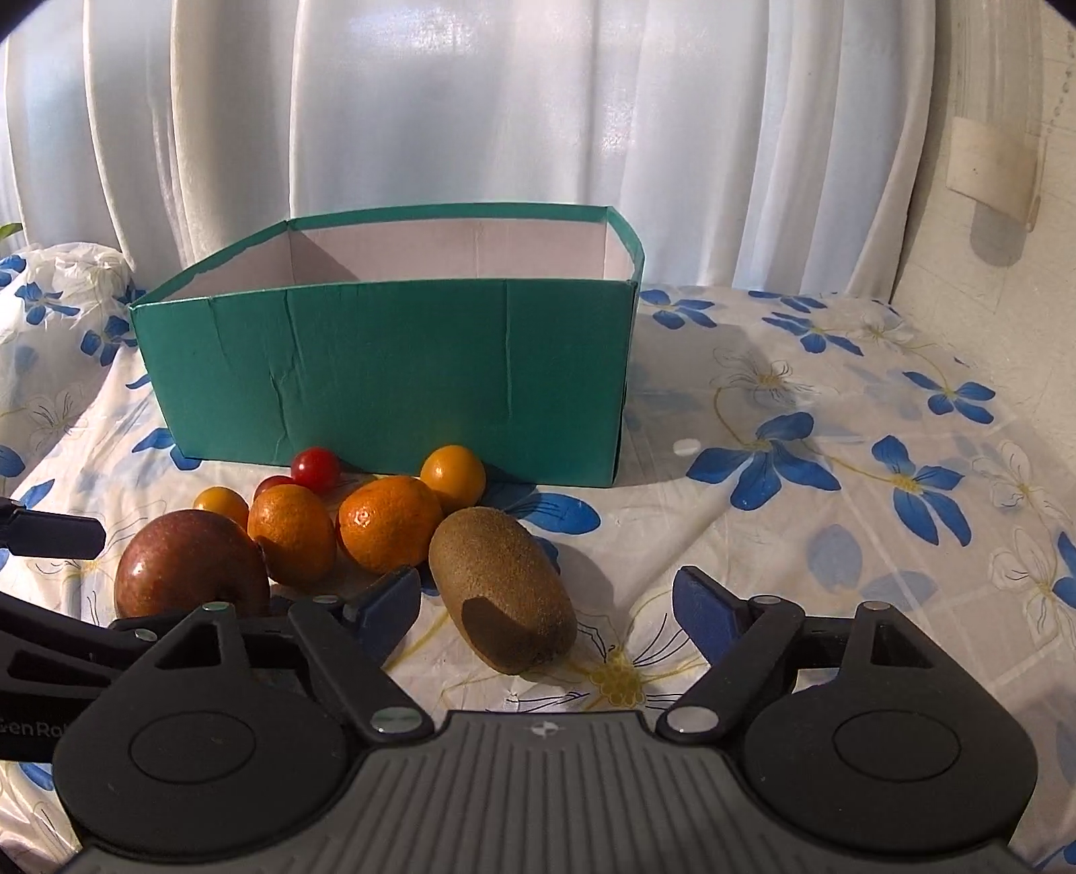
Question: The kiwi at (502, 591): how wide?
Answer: ~4.1 centimeters

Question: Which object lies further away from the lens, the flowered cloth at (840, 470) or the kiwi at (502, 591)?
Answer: The flowered cloth

